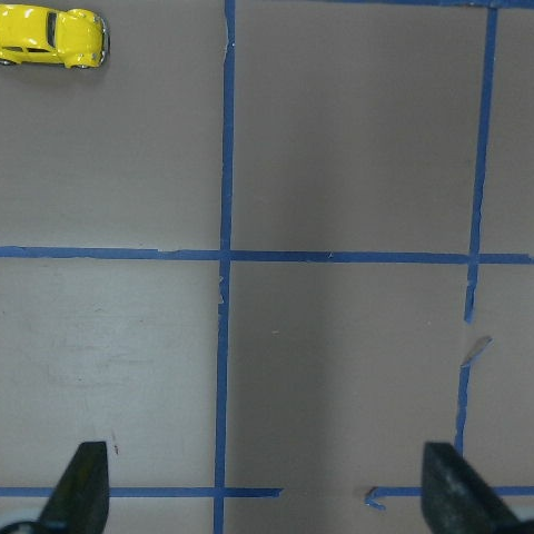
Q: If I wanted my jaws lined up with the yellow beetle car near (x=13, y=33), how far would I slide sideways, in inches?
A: left by 7.4
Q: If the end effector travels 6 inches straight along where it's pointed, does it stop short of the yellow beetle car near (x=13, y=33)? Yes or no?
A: yes
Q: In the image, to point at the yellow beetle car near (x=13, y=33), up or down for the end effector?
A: up
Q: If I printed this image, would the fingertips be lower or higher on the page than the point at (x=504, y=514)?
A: higher
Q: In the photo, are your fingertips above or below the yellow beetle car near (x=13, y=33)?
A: below
